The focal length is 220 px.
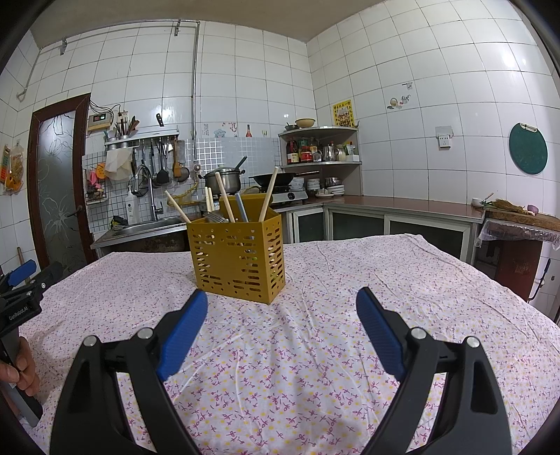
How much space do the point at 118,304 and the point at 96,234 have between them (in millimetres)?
1436

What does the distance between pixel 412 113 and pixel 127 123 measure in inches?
86.79

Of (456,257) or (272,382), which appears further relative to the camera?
(456,257)

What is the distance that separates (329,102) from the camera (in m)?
1.992

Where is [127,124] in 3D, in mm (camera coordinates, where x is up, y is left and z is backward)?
(786, 1141, -1162)

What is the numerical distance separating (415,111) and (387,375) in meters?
1.826

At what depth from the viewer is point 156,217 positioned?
4.445ft

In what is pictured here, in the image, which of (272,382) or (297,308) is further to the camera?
(297,308)

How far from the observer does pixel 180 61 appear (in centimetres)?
130.7

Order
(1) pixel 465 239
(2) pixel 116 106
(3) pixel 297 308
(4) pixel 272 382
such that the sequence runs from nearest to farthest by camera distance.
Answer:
(4) pixel 272 382 → (3) pixel 297 308 → (1) pixel 465 239 → (2) pixel 116 106

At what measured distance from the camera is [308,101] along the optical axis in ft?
6.903

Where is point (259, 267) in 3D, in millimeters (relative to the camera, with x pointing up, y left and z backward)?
(-57, 32, -320)

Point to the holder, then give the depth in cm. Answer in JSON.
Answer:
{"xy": [240, 259], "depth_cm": 32.9}

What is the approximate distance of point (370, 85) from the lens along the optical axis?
5.001 feet

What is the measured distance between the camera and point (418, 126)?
129.4 centimetres

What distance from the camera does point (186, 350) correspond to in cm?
8.2

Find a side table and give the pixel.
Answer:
(518, 227)

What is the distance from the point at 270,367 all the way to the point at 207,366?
0.071 m

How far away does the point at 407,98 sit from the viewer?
1287mm
